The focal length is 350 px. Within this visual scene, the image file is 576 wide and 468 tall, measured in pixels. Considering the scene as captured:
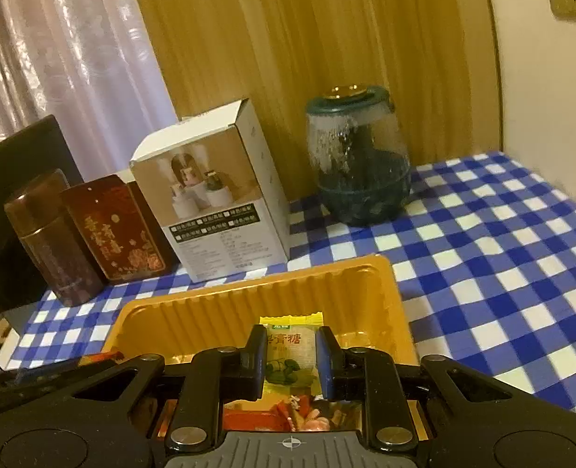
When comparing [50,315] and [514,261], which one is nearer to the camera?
[514,261]

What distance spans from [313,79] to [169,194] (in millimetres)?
253

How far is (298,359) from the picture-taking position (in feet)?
0.417

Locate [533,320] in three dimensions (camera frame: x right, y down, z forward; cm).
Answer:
(22.5, 7.7, 25.7)

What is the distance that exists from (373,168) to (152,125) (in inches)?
46.57

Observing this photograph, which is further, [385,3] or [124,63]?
[124,63]

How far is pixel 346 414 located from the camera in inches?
9.04

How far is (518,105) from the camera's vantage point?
0.446m

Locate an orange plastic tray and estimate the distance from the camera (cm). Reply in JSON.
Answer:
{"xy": [273, 297], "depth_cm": 31.1}

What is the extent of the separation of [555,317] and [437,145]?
353mm

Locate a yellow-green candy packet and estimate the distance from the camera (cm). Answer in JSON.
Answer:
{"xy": [290, 353], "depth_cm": 12.8}

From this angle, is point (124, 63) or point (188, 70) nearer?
point (188, 70)

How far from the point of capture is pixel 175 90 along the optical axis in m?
0.448

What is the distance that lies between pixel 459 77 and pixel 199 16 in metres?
0.395

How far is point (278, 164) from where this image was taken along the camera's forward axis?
20.41 inches

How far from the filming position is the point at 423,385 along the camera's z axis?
79 mm

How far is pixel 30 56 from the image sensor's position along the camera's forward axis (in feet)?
3.408

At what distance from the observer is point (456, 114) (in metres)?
0.497

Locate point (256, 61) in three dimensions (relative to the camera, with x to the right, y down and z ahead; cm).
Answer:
(-4.4, -23.7, 43.9)
